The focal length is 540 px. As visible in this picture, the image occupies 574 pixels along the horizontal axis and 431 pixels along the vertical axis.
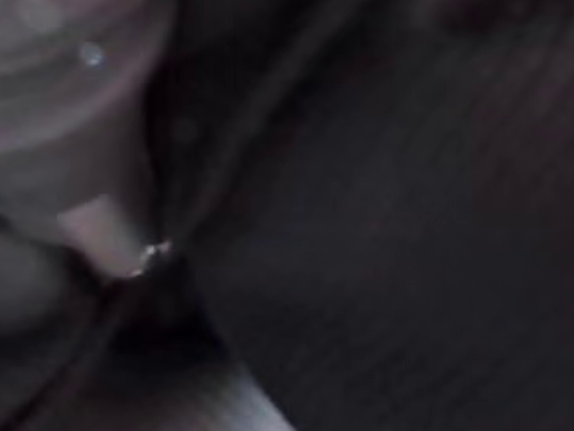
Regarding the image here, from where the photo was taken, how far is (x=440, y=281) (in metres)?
0.059

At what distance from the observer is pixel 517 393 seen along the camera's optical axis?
1.99 inches

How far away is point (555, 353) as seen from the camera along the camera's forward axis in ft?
0.162

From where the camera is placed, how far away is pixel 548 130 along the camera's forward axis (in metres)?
0.054

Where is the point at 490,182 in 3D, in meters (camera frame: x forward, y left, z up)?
(0.057, -0.020, 0.003)

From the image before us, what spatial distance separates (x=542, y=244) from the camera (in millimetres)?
53

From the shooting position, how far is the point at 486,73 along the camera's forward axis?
0.191ft

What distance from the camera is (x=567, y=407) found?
48mm

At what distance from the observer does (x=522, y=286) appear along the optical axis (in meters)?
0.053

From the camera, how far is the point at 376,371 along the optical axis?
0.061 m
